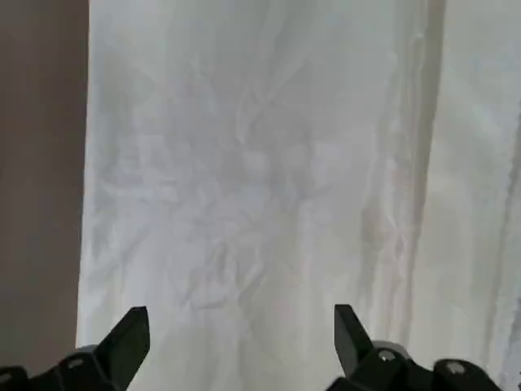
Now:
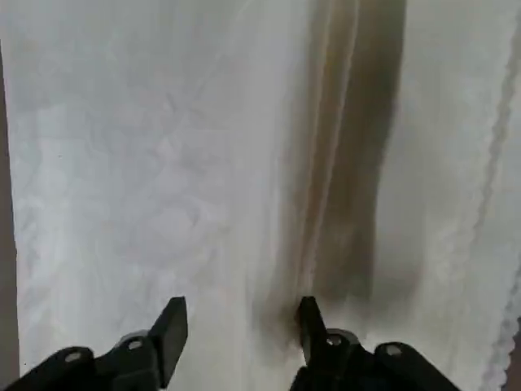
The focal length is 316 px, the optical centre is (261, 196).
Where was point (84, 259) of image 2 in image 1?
[157, 238]
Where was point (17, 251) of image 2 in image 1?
[83, 236]
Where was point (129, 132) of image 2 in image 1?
[213, 125]
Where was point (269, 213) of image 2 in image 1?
[348, 179]
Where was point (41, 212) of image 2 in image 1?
[114, 199]
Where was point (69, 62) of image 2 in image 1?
[157, 70]
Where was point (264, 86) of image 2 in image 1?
[344, 83]
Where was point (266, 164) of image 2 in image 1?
[346, 141]
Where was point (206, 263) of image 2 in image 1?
[287, 226]
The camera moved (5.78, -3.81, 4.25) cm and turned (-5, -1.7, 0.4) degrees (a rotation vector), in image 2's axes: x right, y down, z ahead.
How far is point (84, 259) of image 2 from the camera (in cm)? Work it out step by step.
Same point in image 1: (157, 238)
Lens distortion: small
Without the rotation = (157, 238) rotated by (5, 1.7, -0.4) degrees = (168, 211)
Disparity in x = 168 - 84 = 84 px
Pixels from centre = 168 - 261 = -93 px
Depth = (focal length × move right - pixels from centre × move ahead) / disparity = (316 × 5.78 - (-93) × 4.25) / 84 = (1826.48 - (-395.25)) / 84 = 2221.73 / 84 = 26.4 cm
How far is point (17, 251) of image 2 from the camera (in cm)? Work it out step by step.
Same point in image 1: (83, 236)
Lens distortion: small
Without the rotation = (83, 236) rotated by (5, 1.7, -0.4) degrees = (97, 209)
Disparity in x = 97 - 17 = 80 px
Pixels from centre = 97 - 261 = -164 px
Depth = (focal length × move right - pixels from centre × move ahead) / disparity = (316 × 5.78 - (-164) × 4.25) / 80 = (1826.48 - (-697)) / 80 = 2523.48 / 80 = 31.5 cm
